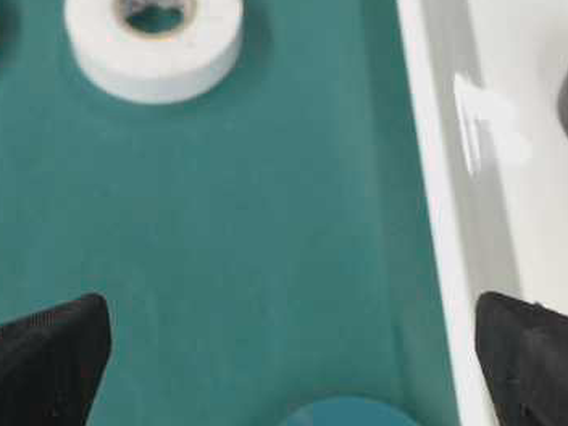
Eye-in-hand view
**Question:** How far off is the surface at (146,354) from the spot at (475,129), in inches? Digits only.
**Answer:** 6.7

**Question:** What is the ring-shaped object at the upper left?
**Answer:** A roll of white tape

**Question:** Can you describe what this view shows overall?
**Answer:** The view looks down on a dark green surface with a roll of white tape near the top and part of a round teal object at the bottom edge. A white tray-like or box-like item runs along the right side. Two dark gripper fingers reach in from the lower left and lower right.

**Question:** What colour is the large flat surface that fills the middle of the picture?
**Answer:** Dark teal green

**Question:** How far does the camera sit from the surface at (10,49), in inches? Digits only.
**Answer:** 18.2

